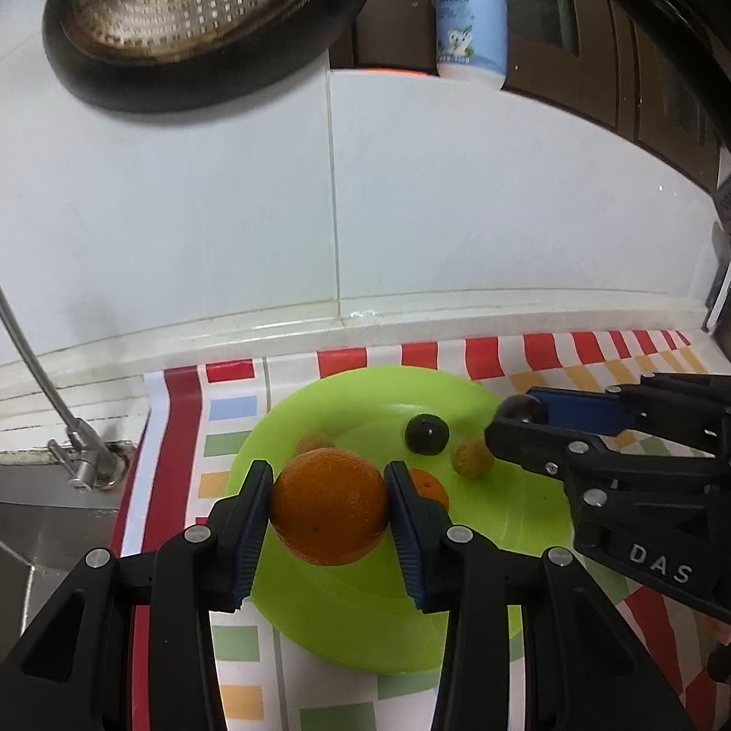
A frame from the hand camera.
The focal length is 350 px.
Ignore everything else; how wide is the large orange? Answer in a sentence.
To grasp the large orange, the gripper must open about 3.6 cm.
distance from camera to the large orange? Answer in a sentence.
Looking through the camera, the large orange is about 9.5 cm away.
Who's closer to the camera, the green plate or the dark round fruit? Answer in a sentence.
In this photo, of the green plate and the dark round fruit, the one closer to the camera is the green plate.
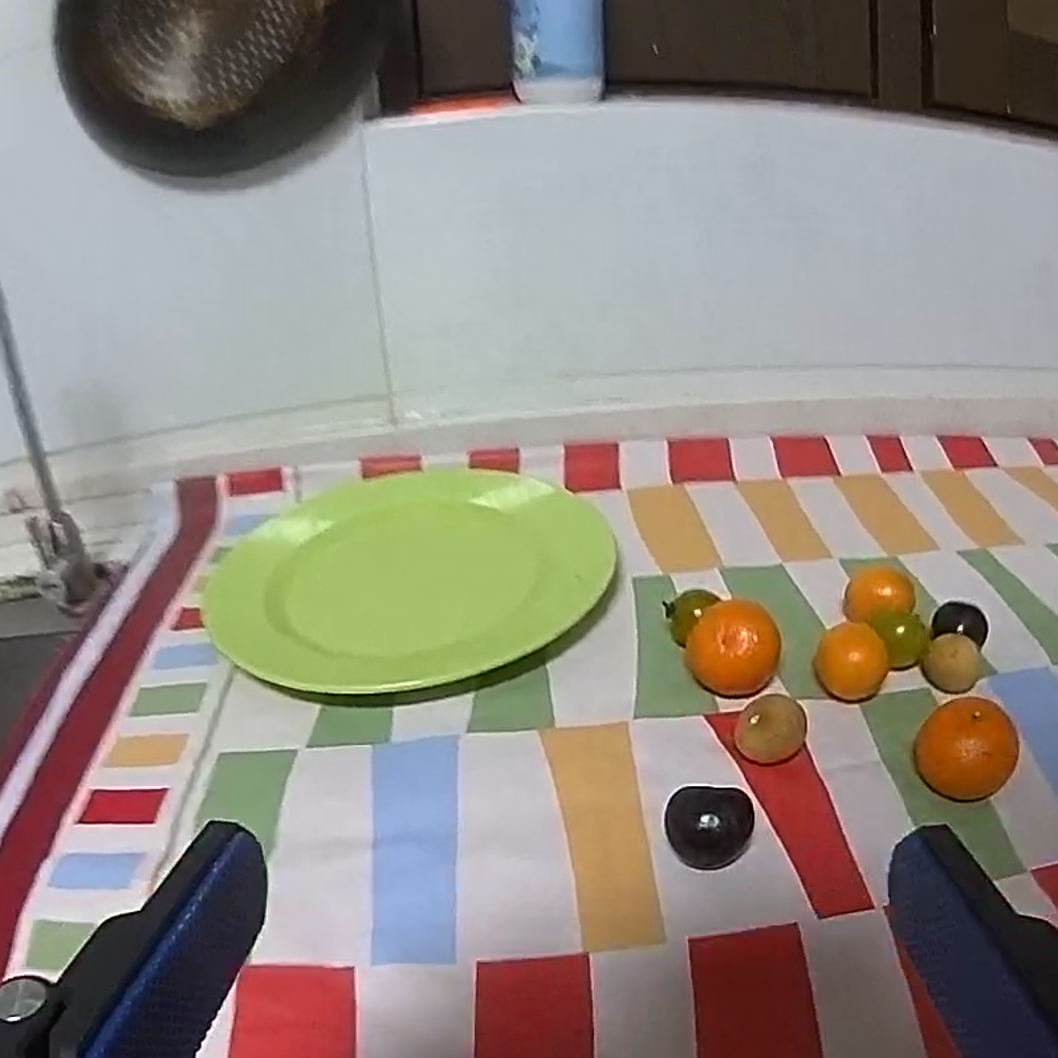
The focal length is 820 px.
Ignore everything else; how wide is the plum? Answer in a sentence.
To grasp the plum, the gripper must open about 3.1 cm.
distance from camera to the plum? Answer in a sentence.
Looking through the camera, the plum is about 26.3 cm away.
